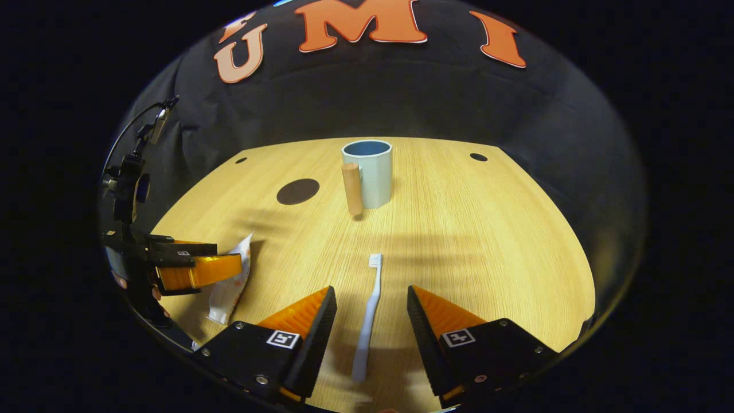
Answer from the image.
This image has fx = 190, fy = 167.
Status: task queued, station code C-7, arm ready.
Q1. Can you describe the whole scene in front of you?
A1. I see a light wooden table with a pale blue mug that has a wooden-looking handle, and a light-coloured toothbrush lying between my orange and black gripper fingers. Another orange and black gripper is at the left, near a white tube-like item. Behind the table is a dark cloth backdrop with large orange and peach letters on it.

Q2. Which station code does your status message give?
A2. The station code is C-7.

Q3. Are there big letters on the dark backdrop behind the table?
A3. Yes, there are large letters on the dark backdrop.

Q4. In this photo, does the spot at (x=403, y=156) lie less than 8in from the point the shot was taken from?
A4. No.

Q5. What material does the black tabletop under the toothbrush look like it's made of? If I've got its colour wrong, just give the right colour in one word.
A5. Tan.

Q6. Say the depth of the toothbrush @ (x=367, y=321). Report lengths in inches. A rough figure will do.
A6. 6

